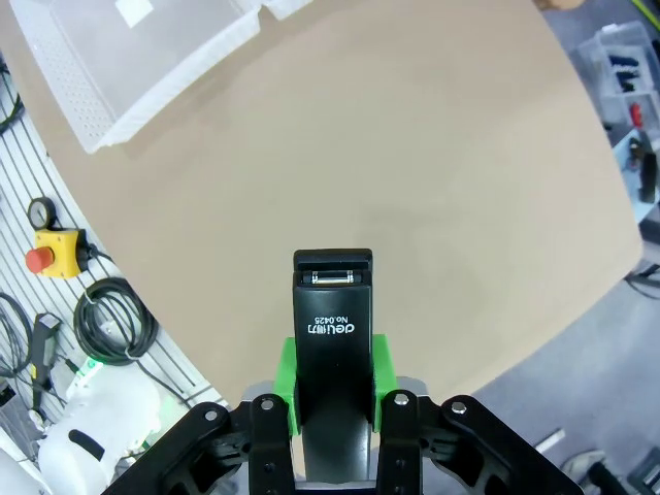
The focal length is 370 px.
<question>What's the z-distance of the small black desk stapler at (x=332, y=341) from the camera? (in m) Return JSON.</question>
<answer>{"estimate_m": 0.119}</answer>
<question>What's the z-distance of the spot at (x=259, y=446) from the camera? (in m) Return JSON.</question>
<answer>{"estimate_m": 0.087}</answer>
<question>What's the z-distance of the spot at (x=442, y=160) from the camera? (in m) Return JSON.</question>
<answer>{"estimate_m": 0.375}</answer>
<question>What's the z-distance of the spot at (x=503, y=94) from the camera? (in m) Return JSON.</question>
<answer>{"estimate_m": 0.355}</answer>
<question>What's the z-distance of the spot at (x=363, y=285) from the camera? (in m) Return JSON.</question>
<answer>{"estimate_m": 0.119}</answer>
